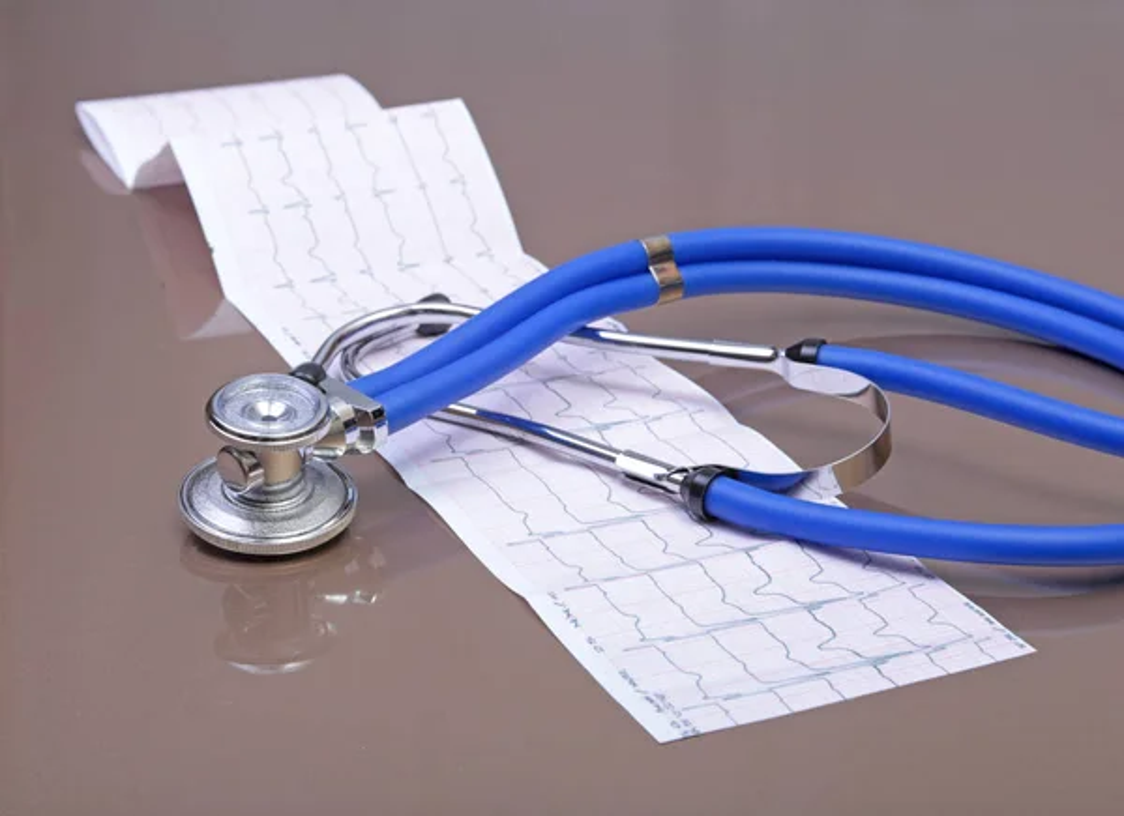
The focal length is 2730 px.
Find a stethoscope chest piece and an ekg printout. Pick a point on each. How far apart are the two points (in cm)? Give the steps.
Stethoscope chest piece: pixel (268, 472), depth: about 67.4 cm
Ekg printout: pixel (544, 506), depth: about 70.7 cm
Difference in the image plane: about 6.8 cm
Depth difference = 70.7 - 67.4 = 3.3 cm
Total distance = sqrt(difference in the image plane^2 + depth difference^2) = sqrt(6.8^2 + 3.3^2) = 7.6 cm
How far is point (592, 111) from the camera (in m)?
0.978
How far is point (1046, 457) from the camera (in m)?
0.728
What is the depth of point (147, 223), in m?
0.871
